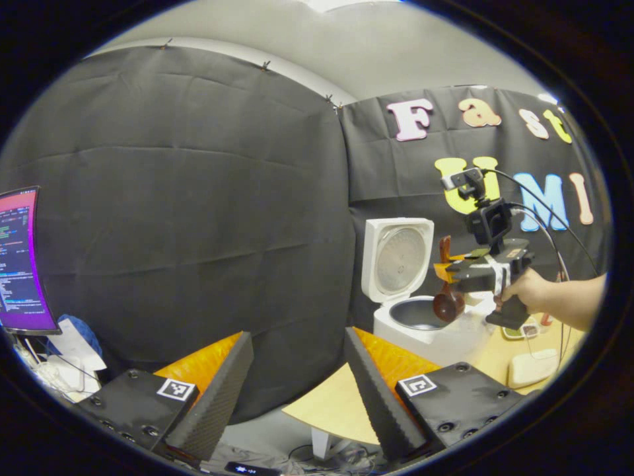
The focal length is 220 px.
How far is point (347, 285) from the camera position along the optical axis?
1168 millimetres

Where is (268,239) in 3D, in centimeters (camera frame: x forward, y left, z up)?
(81.2, 19.1, -0.7)

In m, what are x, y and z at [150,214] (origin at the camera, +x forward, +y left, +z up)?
(0.470, 0.483, 0.081)

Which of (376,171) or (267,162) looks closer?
(267,162)

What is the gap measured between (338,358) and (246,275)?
0.898m

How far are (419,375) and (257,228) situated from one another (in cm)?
76.3

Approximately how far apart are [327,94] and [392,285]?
1633 millimetres

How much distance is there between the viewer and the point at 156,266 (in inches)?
19.11

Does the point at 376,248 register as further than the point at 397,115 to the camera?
No

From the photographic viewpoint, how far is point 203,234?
604 mm

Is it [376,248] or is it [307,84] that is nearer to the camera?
[376,248]

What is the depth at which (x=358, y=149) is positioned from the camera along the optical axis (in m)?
1.222

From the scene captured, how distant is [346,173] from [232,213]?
821 mm

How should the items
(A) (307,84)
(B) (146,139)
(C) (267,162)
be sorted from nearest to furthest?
(B) (146,139)
(C) (267,162)
(A) (307,84)

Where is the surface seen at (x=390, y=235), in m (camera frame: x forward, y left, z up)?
(0.527, -0.193, 0.009)

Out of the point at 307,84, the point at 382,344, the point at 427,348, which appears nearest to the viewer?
the point at 382,344

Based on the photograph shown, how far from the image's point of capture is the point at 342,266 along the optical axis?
3.773ft

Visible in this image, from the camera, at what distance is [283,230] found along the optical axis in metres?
0.871

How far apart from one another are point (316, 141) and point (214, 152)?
0.631m

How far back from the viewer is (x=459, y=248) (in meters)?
0.856

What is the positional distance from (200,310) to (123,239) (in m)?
0.361

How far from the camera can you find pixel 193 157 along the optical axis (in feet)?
1.853

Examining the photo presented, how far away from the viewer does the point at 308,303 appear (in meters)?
0.962
